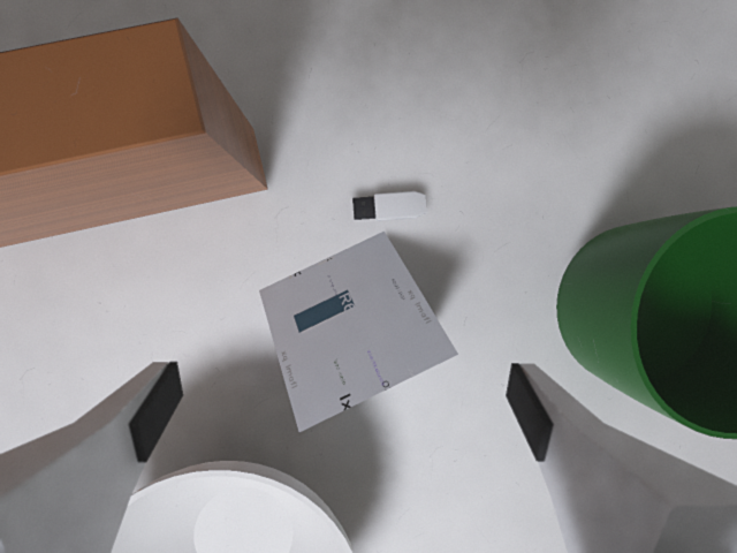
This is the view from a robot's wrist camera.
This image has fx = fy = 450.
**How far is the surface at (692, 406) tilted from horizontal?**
About 88°

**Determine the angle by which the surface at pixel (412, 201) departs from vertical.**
About 87°

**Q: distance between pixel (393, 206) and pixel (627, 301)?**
About 5 inches

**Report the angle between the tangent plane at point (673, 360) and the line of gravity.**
About 90°

